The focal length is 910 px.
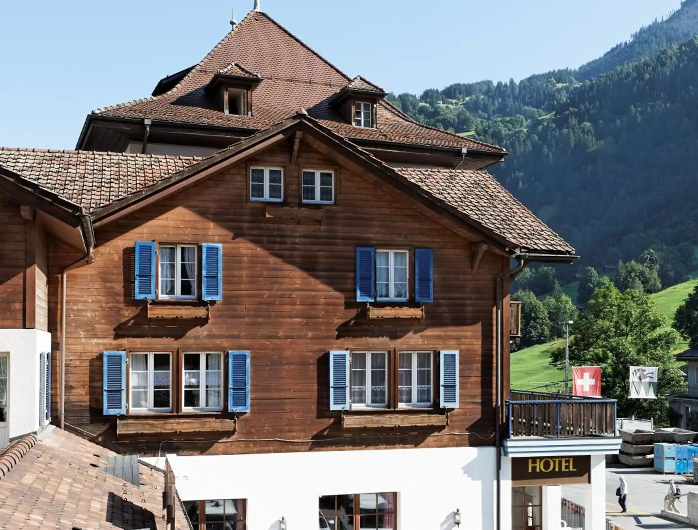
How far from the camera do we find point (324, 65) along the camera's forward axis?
32.2m

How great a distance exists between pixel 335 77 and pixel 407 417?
14.5 meters

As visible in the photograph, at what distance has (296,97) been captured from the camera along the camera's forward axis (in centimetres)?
3003

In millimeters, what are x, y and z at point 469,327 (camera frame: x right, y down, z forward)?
(2981, 1542, 22454)

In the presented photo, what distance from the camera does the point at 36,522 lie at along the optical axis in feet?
31.6

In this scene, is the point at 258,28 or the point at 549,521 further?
the point at 258,28

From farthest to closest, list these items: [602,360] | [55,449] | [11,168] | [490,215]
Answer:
1. [602,360]
2. [490,215]
3. [11,168]
4. [55,449]

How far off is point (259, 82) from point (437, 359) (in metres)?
11.3

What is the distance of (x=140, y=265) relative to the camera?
20.2m

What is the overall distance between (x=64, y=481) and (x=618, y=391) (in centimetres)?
5762

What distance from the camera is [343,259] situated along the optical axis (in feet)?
71.1

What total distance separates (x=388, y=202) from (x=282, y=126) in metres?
3.25

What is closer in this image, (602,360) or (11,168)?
(11,168)

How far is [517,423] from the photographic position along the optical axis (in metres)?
22.6

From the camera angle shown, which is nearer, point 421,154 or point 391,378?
point 391,378

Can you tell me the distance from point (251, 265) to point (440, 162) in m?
11.0

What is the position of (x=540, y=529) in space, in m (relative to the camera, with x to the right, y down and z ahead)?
(5.05, 6.99, 23.80)

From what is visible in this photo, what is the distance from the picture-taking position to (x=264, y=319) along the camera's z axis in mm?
21073

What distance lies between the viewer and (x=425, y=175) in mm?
24677

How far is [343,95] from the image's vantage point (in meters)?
29.1

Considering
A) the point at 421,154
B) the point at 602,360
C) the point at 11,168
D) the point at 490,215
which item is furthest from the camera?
the point at 602,360

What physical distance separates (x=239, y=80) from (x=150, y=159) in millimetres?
6186

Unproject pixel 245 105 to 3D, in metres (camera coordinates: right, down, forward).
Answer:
(-3.14, -4.83, 27.76)
